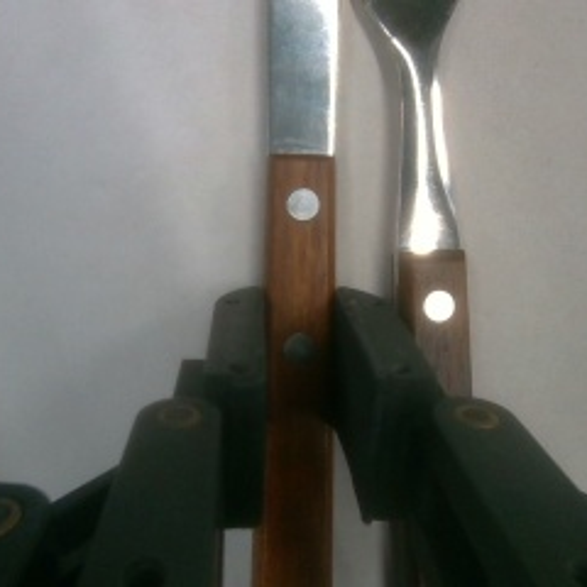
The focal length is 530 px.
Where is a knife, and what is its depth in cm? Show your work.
Pixel: (292, 534)
Opposite edges: (268, 292), (332, 294)
Apparent size = √((332 − 268)² + (294 − 292)²) = 64 px
True size ≈ 1.0 cm
Depth = focal length × true size ÷ apparent size = 530 × 1.0 ÷ 64 = 8.3 cm
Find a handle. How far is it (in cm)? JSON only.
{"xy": [434, 275], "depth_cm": 10.3}
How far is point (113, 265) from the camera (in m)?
0.11
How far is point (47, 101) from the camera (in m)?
0.11
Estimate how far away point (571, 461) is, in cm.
11.3
